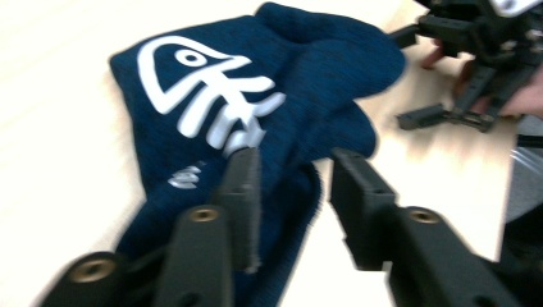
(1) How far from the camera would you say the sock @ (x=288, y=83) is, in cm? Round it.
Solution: 20 centimeters
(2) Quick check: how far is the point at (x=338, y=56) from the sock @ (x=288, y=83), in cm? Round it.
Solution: 4 centimeters
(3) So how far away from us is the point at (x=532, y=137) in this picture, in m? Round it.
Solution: 1.14 meters
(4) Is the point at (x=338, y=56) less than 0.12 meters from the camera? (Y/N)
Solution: N
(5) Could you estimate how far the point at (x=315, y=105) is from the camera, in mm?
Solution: 194 millimeters
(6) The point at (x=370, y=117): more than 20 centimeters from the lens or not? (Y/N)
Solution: Y
